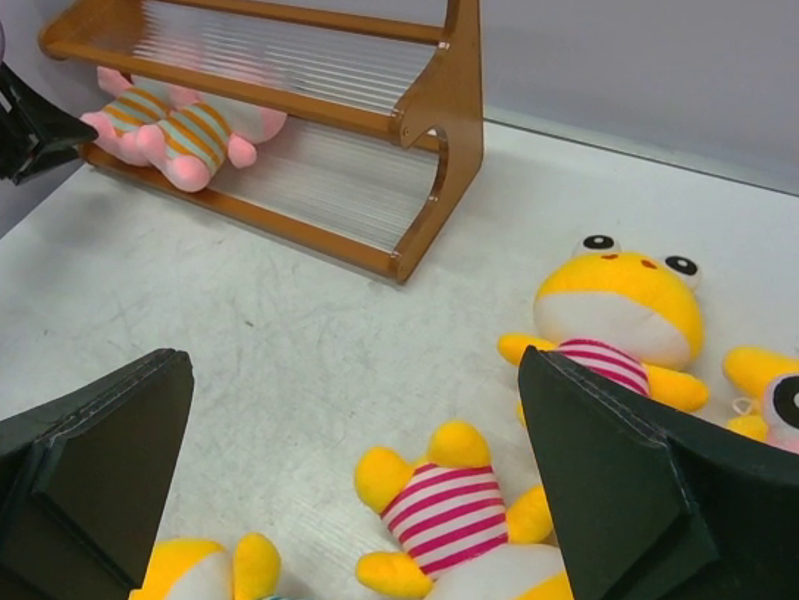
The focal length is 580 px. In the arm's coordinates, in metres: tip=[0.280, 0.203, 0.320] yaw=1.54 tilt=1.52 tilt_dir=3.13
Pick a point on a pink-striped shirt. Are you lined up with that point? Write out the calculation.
Pink-striped shirt: at (444, 518)
Going straight down, the gripper lands at: (442, 562)
Error right in the picture: about 0.004 m
Error up in the picture: about 0.024 m
Picture right, in the arm's axes = (cos(yaw), sin(yaw)) = (cos(1.54), sin(1.54)) = (0.031, 1.000)
Picture up, in the arm's axes = (-sin(yaw), cos(yaw)) = (-1.000, 0.031)
Move = error right * picture right + error up * picture up = 0.004 * (0.031, 1.000) + 0.024 * (-1.000, 0.031) = (-0.024, 0.005) m
New position = tip + move = (0.280, 0.203) + (-0.024, 0.005) = (0.256, 0.208) m
Length of the move = sqrt((-0.024)^2 + 0.005^2) = 0.025 m
Lined up (within 0.02 m)? 0.025 >= 0.02, so no
